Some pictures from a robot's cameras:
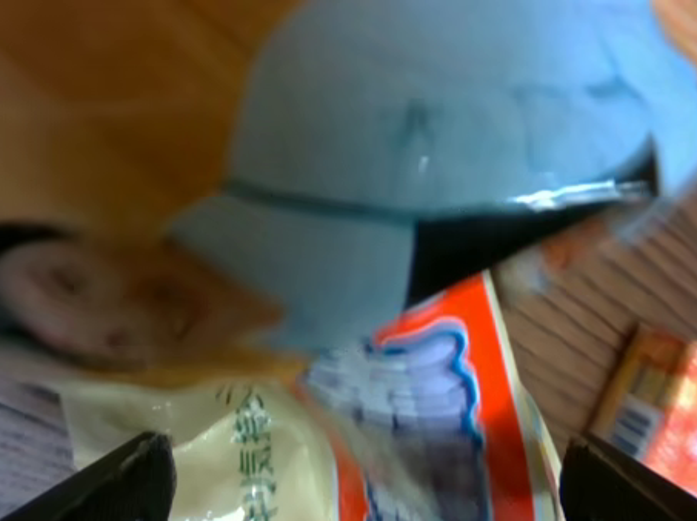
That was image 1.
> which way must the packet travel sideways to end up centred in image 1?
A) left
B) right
A) left
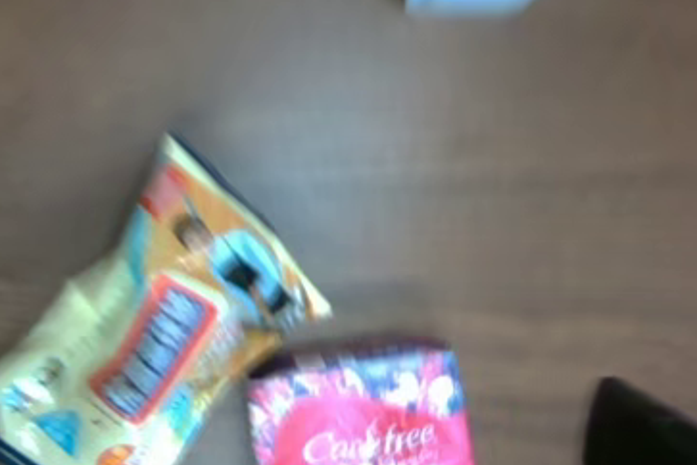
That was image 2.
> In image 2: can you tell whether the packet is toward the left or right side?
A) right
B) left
B) left
